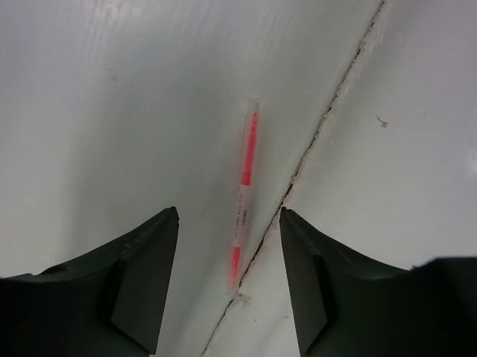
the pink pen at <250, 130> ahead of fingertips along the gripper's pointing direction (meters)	0.055
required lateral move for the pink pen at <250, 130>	right
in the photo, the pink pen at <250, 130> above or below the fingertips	above
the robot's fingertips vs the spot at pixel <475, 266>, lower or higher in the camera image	higher
